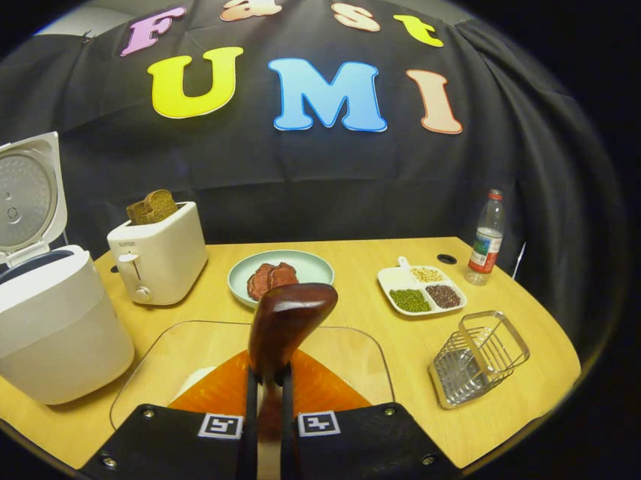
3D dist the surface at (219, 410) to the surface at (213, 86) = 797 mm
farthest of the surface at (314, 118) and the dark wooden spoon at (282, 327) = the surface at (314, 118)
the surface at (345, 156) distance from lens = 658 mm
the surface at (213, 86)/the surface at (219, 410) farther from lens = the surface at (213, 86)
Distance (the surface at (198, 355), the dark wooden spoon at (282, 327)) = 280 mm
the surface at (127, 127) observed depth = 481 mm
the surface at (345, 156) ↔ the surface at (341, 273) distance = 387 mm
